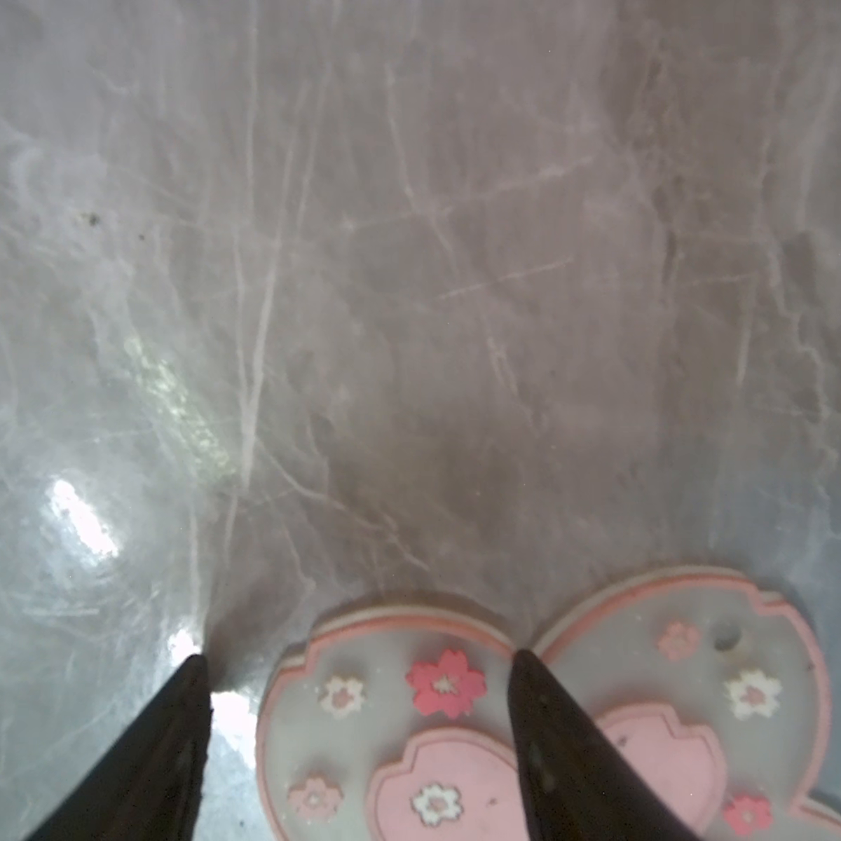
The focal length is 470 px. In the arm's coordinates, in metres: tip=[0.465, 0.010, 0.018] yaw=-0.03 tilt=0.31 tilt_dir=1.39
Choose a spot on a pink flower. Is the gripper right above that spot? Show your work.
Pink flower: pixel (448, 685)
Going straight down, the gripper lands at: (362, 670)
Gap right in the picture: about 0.018 m
Gap up in the picture: about -0.003 m
Picture right, in the arm's axes = (cos(yaw), sin(yaw)) = (cos(-0.03), sin(-0.03)) = (1.000, -0.030)
Picture up, in the arm's axes = (-sin(yaw), cos(yaw)) = (0.030, 1.000)
Move = gap right * picture right + gap up * picture up = 0.018 * (1.000, -0.030) + (-0.003) * (0.030, 1.000) = (0.018, -0.004) m
Target = tip + move = (0.465, 0.010) + (0.018, -0.004) = (0.483, 0.006) m
Length of the move = sqrt(0.018^2 + (-0.004)^2) = 0.018 m
Lined up (within 0.02 m)? 0.018 < 0.02, so yes
